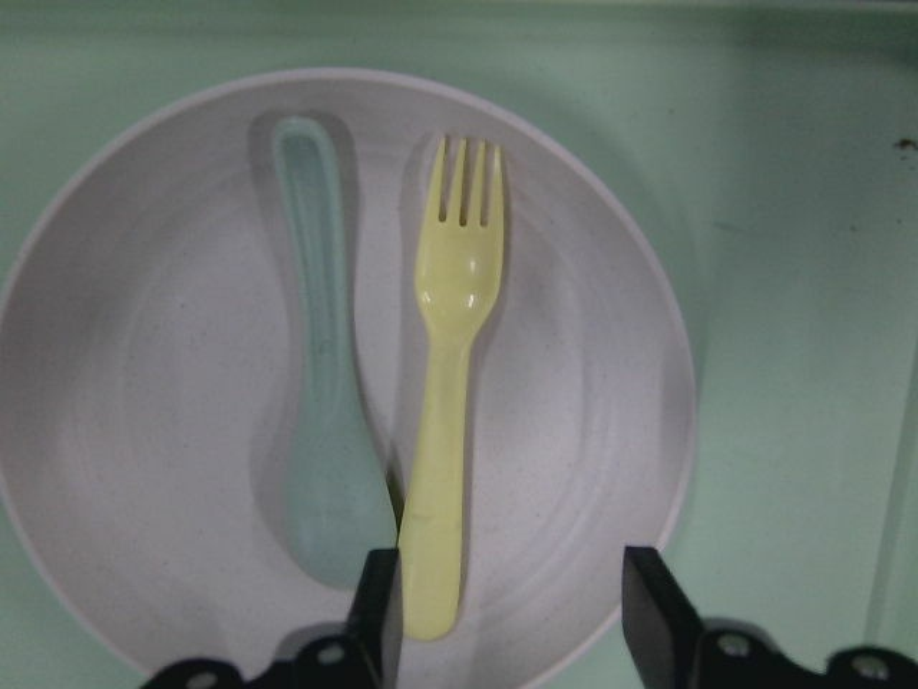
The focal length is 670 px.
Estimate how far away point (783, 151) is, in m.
0.20
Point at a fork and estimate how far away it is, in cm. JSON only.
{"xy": [461, 244], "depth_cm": 19.3}
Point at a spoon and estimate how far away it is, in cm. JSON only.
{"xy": [339, 505], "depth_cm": 21.6}
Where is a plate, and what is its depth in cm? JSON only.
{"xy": [151, 345], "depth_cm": 20.3}
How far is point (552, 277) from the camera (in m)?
0.20
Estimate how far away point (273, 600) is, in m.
0.22
